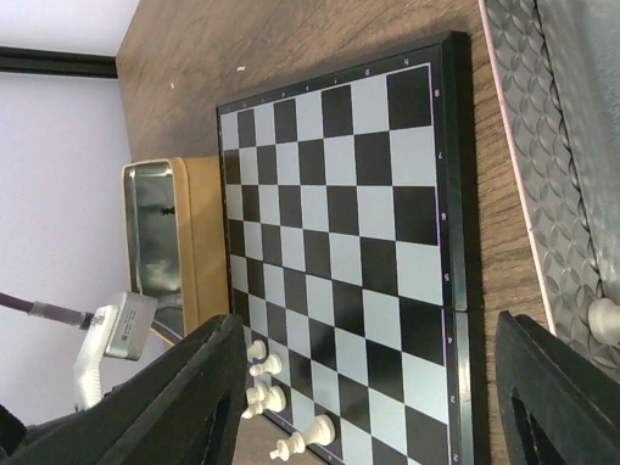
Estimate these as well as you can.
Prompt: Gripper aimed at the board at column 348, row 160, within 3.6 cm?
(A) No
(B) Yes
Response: (A) No

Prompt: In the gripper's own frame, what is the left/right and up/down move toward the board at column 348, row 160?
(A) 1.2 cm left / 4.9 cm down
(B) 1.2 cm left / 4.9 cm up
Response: (A) 1.2 cm left / 4.9 cm down

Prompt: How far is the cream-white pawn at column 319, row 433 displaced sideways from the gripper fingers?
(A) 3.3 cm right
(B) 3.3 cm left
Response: (B) 3.3 cm left

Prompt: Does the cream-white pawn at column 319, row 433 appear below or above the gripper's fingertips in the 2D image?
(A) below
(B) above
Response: (A) below

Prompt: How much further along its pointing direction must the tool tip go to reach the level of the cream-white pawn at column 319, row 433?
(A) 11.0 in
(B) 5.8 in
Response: (B) 5.8 in

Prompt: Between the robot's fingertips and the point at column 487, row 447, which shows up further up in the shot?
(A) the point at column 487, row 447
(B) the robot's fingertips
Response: (B) the robot's fingertips

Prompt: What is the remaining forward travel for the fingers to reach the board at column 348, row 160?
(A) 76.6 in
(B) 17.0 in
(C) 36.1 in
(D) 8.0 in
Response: (D) 8.0 in

